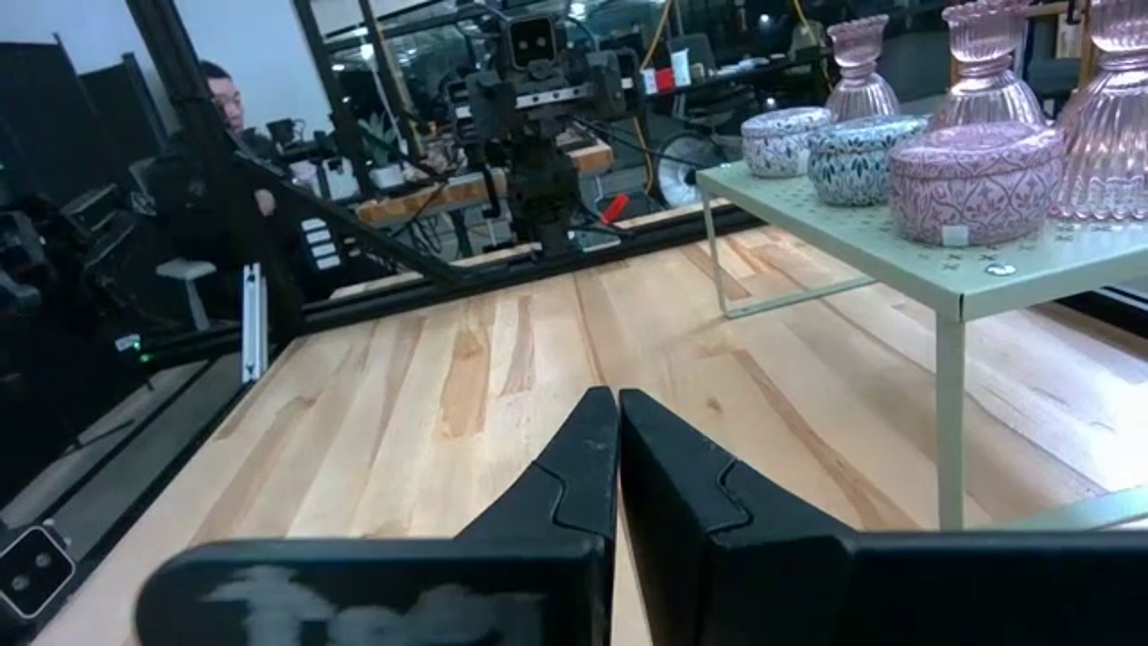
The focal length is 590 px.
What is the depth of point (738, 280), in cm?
61.4
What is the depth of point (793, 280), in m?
0.582
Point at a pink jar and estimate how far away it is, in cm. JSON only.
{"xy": [974, 173], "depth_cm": 22.5}
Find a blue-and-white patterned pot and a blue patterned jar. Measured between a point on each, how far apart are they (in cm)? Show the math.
Blue-and-white patterned pot: pixel (775, 133), depth: about 40.4 cm
Blue patterned jar: pixel (851, 146), depth: about 30.6 cm
Offset in the image plane: about 3.9 cm
Depth offset = 40.4 - 30.6 = 9.8 cm
Distance = sqrt(offset in the image plane^2 + depth offset^2) = sqrt(3.9^2 + 9.8^2) = 10.5 cm
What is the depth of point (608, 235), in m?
0.786
